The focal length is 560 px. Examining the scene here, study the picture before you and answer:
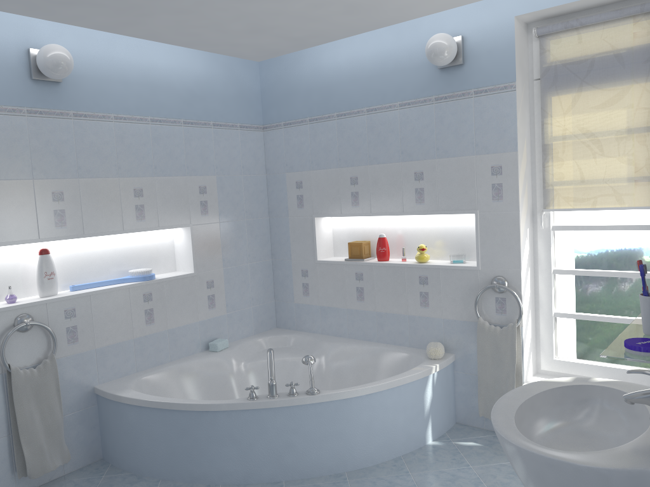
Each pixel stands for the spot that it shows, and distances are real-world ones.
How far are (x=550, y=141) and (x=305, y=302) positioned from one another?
2074 millimetres

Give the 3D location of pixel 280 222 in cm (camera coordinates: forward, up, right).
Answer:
(435, 16, -35)

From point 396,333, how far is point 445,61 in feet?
5.74

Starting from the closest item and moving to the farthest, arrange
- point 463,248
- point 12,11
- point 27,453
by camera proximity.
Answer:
1. point 12,11
2. point 27,453
3. point 463,248

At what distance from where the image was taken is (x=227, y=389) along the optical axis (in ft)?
12.3

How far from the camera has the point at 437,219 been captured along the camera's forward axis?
371cm

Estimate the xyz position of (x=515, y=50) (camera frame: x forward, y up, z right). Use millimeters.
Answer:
(3092, 1062, 1044)

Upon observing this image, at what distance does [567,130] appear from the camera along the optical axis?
10.3 feet

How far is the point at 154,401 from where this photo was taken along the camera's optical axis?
301cm

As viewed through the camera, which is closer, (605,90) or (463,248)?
(605,90)

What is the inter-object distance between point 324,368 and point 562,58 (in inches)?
95.1

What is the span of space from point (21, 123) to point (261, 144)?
5.82ft

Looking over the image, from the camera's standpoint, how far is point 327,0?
2.64 meters

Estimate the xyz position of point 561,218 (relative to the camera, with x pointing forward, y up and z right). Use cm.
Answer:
(323, 14, 136)

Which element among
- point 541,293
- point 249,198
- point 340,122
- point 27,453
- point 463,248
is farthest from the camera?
point 249,198

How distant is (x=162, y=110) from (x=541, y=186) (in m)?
2.40

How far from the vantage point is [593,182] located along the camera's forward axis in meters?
3.07

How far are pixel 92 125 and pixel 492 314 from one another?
2600mm

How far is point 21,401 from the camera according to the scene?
293 cm

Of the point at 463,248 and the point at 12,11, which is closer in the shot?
the point at 12,11

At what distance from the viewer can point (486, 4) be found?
316 cm

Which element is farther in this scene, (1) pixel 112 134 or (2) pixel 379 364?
(2) pixel 379 364

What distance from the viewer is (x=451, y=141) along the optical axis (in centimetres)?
338
